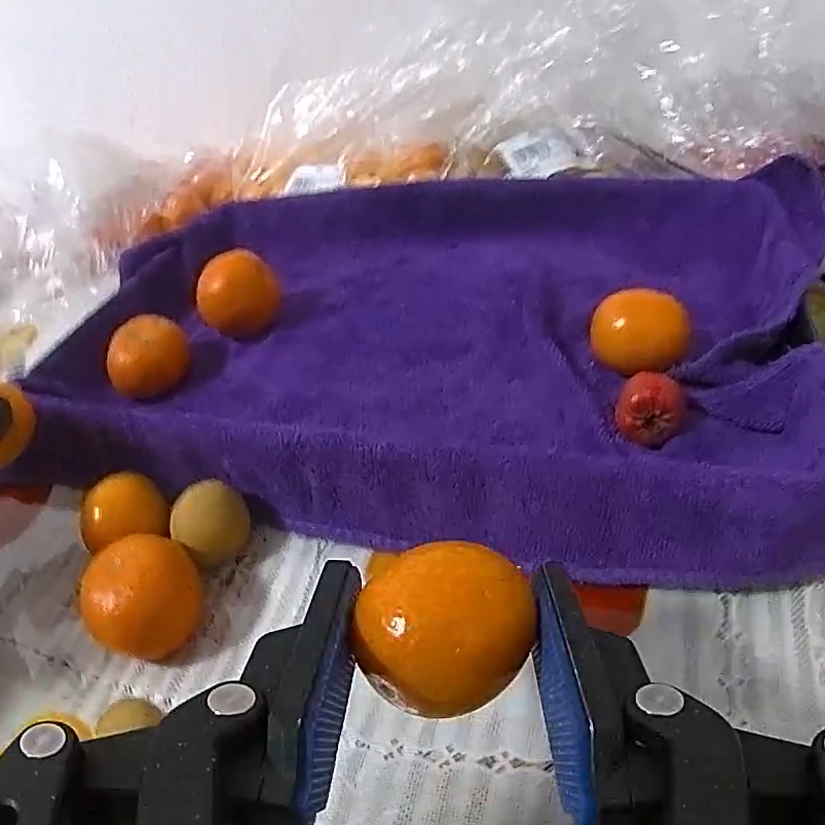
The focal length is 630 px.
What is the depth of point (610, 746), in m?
0.072
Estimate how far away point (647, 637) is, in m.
0.153
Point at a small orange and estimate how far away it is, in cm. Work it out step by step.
Location: (235, 296)
Edge pixels: (208, 324), (267, 265)
Span in pixels = sqrt((267 - 208)**2 + (324 - 265)**2) = 83 px
Real span ~ 4.0 cm
Distance = focal length * real span / span in pixels = 630 * 4.0 / 83 = 30.4 cm
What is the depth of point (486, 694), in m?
0.101
